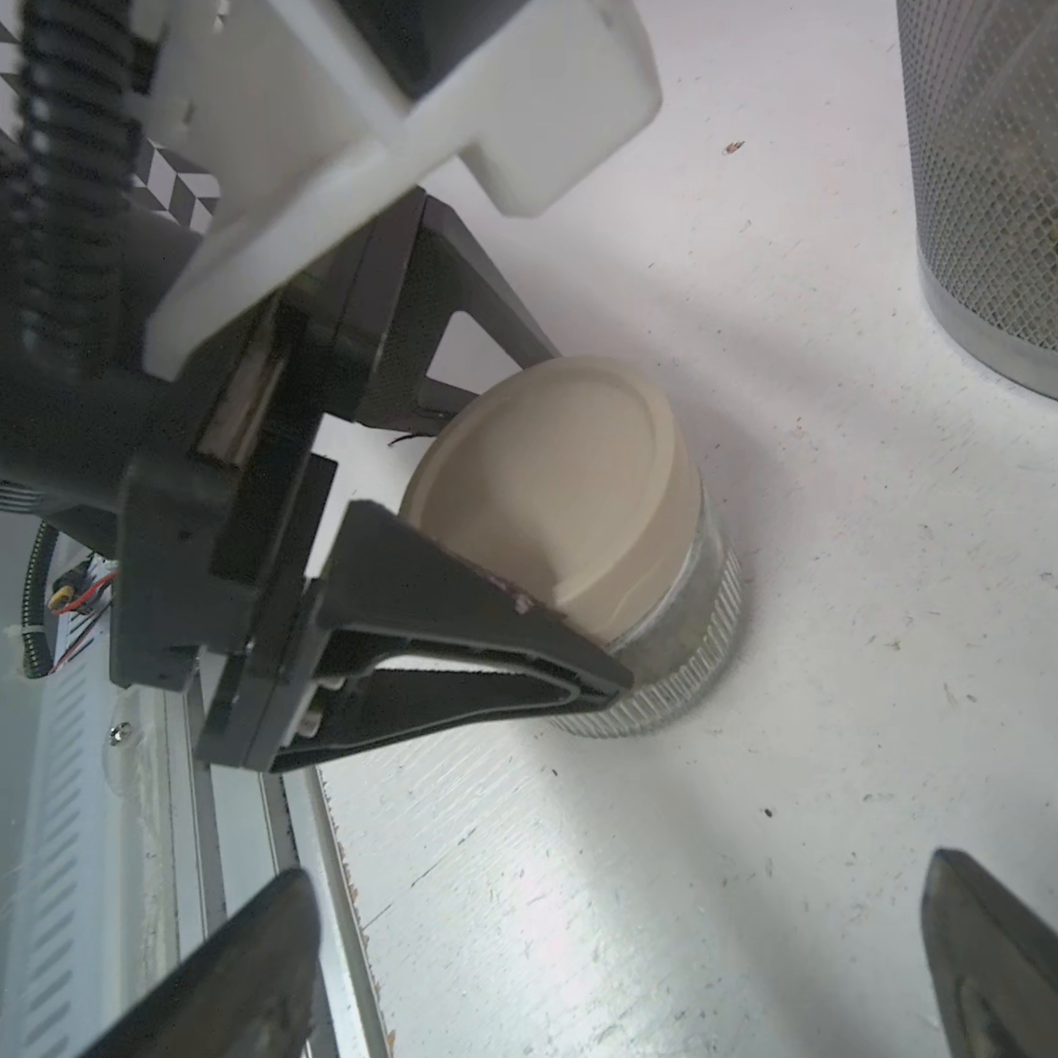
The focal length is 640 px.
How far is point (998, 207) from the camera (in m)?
0.167
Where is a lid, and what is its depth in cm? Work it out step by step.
Position in the image: (554, 485)
Opposite edges: (462, 410), (689, 551)
Size in pixels = √((689 - 462)² + (551 - 410)²) = 267 px
Actual size ≈ 7.1 cm
Depth = focal length × actual size / size in pixels = 640 × 7.1 / 267 = 17.0 cm
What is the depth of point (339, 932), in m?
0.194
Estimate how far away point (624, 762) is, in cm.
18.6
